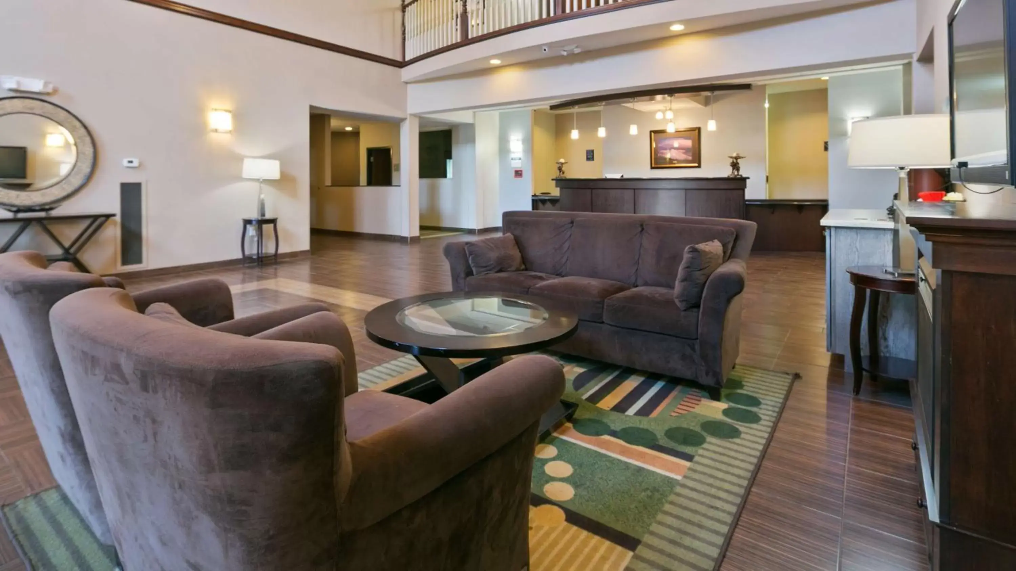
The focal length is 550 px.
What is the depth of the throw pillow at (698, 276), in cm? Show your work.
Edge pixels: (716, 239), (678, 307)
True span ≈ 38.8 cm
Span in pixels = √((716 - 678)² + (307 - 239)²) = 78 px
Depth = focal length × true span / span in pixels = 550 × 38.8 / 78 = 273.6 cm
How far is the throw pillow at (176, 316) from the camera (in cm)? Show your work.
Edge pixels: (145, 309), (201, 326)
True span ≈ 13.1 cm
Span in pixels = √((201 - 145)² + (326 - 309)²) = 59 px
Depth = focal length × true span / span in pixels = 550 × 13.1 / 59 = 122.1 cm
